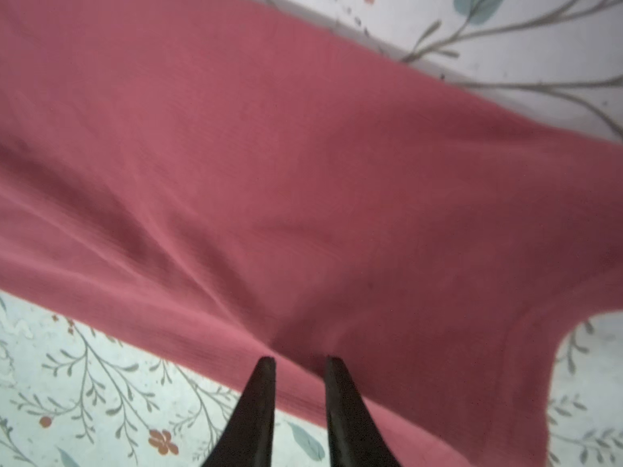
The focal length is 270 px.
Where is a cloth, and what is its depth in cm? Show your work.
Pixel: (192, 173)
Edge pixels: (214, 378), (342, 39)
Size in pixels = sqrt((342 - 214)**2 + (378 - 39)**2) = 362 px
True size ~ 14.4 cm
Distance from the camera = focal length * true size / size in pixels = 270 * 14.4 / 362 = 10.7 cm
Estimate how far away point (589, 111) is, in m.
0.088
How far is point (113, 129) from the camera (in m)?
0.102
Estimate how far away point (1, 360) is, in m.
0.158
